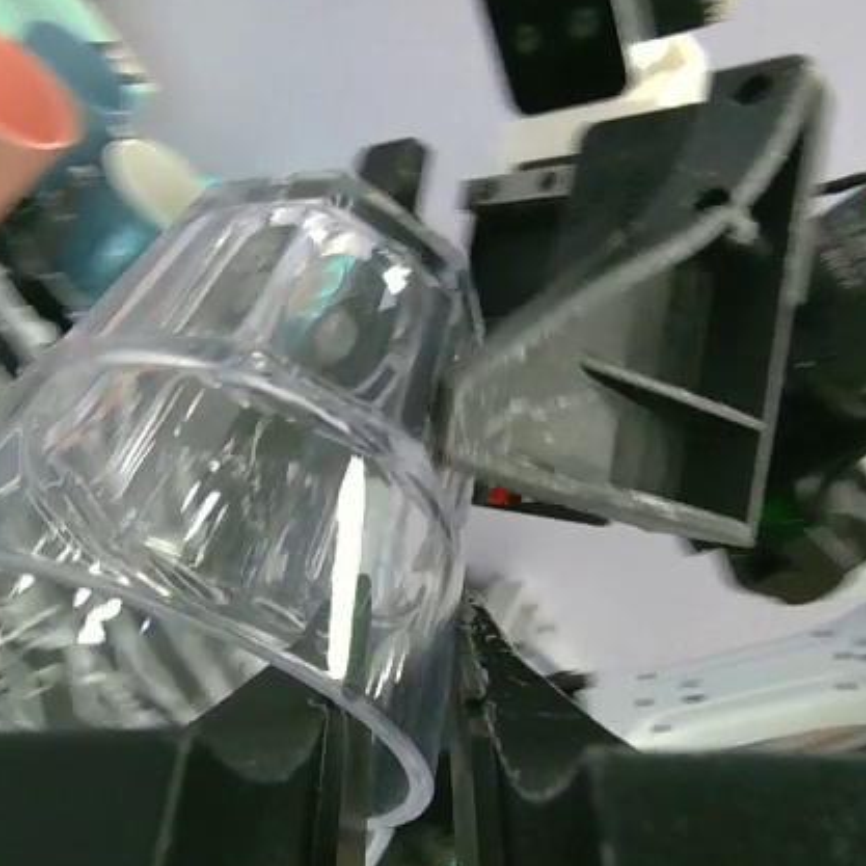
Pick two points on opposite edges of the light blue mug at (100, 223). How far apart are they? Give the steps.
Physical size: about 11.4 cm
Endpoints: (58, 266), (173, 151)
Size in pixels = sqrt((173 - 58)^2 + (266 - 151)^2) = 163 px
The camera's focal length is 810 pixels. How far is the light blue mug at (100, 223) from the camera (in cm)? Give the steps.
Depth = focal length * physical size / size in pixels = 810 * 11.4 / 163 = 56.7 cm
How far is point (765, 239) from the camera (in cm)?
16.8
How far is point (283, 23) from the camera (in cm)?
74.4
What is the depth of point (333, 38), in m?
0.734
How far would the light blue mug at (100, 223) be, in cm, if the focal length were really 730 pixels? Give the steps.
Depth = focal length * physical size / size in pixels = 730 * 11.4 / 163 = 51.1 cm
